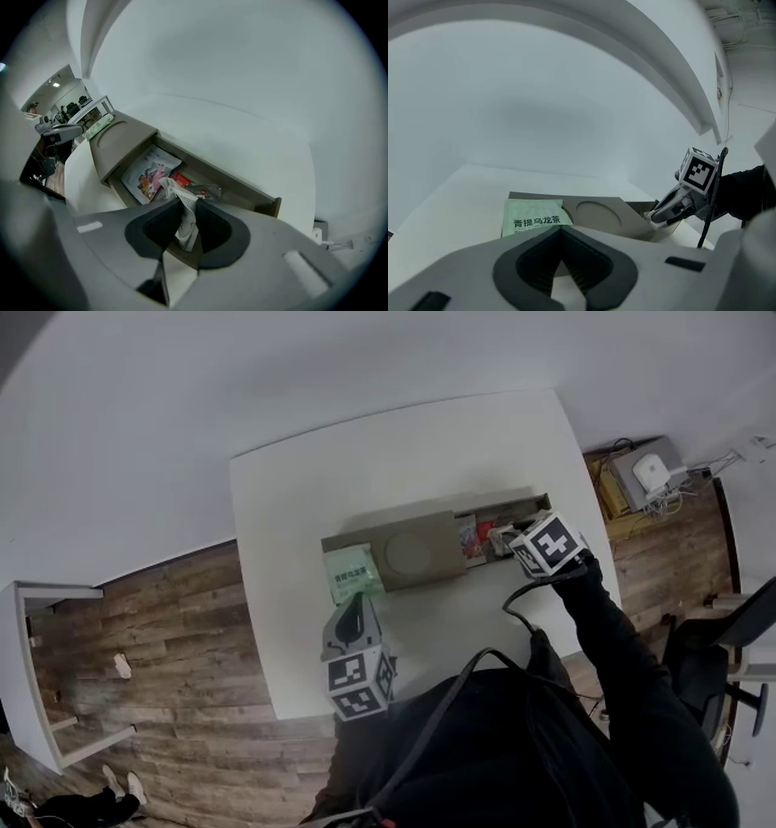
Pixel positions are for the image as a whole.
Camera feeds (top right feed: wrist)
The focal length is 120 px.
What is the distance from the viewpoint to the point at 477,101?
28.9 centimetres

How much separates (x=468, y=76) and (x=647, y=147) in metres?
0.885

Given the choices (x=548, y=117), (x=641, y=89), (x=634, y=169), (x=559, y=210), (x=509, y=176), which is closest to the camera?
(x=559, y=210)

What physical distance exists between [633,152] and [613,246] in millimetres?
624

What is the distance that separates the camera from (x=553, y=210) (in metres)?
0.149

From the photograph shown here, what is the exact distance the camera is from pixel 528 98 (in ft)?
1.193

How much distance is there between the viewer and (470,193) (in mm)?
195

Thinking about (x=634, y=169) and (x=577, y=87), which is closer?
(x=577, y=87)

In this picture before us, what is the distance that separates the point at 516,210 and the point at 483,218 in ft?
0.374

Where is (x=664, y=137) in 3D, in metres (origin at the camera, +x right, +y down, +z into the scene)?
(0.539, -0.122, 0.725)

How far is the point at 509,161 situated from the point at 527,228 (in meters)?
0.356

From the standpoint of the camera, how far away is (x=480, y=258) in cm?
3.6

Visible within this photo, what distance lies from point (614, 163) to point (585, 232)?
0.531 meters

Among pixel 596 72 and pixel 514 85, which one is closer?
pixel 514 85

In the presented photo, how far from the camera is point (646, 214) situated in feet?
0.899

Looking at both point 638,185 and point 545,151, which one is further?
point 638,185

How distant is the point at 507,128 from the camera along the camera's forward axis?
1.175 feet

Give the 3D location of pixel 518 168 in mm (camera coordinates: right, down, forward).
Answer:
(-240, 46, 405)

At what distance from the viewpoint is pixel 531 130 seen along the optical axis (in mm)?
396

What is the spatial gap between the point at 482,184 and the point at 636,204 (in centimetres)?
44.1

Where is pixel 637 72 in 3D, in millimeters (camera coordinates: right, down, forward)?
(285, -407, 521)

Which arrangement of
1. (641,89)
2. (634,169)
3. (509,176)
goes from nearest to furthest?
(509,176) → (641,89) → (634,169)

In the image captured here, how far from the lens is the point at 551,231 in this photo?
85mm
